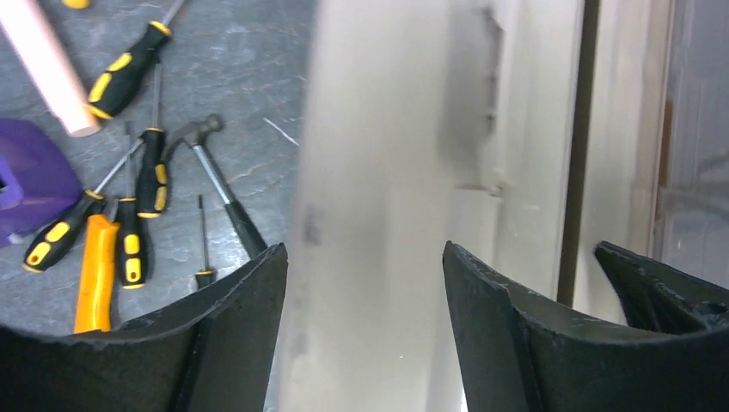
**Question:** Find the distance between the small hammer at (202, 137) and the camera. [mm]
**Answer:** About 365 mm.

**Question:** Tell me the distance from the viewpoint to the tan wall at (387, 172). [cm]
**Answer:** Close to 20.1 cm.

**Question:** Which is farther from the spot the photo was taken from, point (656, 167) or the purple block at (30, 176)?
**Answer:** That would be the purple block at (30, 176).

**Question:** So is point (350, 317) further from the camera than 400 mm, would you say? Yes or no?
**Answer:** no

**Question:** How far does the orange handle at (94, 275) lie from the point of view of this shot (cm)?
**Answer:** 33.7 cm or so.

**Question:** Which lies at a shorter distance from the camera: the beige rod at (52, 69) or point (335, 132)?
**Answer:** The nearer one is point (335, 132).

